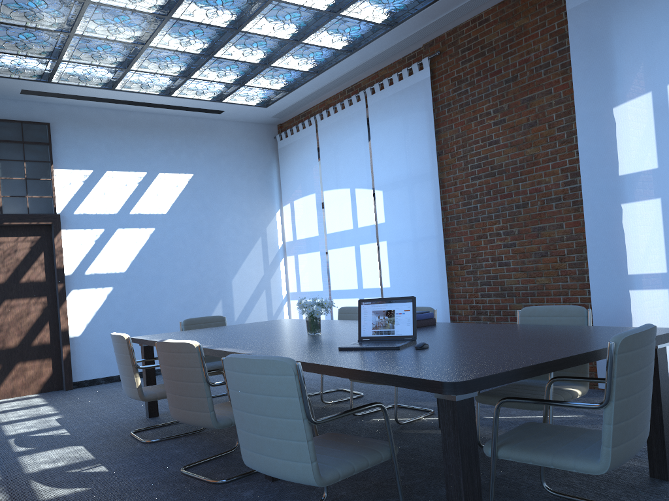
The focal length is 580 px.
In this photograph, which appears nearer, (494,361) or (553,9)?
(494,361)

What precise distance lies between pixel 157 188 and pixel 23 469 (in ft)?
17.5

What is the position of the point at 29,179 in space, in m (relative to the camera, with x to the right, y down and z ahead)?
(-4.14, -1.27, 7.84)

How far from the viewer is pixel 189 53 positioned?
679cm

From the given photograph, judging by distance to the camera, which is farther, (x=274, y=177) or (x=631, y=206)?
(x=274, y=177)

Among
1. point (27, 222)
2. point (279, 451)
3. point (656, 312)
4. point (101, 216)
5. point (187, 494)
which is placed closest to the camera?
point (279, 451)

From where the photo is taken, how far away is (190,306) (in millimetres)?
9062

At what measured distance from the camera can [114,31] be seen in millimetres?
6087

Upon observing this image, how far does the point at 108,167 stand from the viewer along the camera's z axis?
27.8 ft

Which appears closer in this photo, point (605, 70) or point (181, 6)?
point (605, 70)

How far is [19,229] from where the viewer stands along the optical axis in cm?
783

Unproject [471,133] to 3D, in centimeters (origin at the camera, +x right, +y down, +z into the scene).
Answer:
(154, -158, 651)

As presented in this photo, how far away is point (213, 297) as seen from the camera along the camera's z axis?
9285 mm

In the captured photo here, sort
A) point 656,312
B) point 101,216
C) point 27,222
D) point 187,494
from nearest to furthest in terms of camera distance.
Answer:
point 187,494
point 656,312
point 27,222
point 101,216

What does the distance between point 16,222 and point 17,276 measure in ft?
2.39

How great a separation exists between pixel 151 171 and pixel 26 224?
1.93 metres

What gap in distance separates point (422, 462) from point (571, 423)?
54.1 inches

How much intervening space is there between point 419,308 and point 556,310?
1.41 meters

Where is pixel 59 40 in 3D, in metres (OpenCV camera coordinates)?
(-2.93, -2.50, 6.18)

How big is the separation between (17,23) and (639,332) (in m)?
6.18

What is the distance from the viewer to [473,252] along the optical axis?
6594 mm

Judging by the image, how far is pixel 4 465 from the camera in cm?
447

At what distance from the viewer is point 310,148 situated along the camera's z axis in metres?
9.13
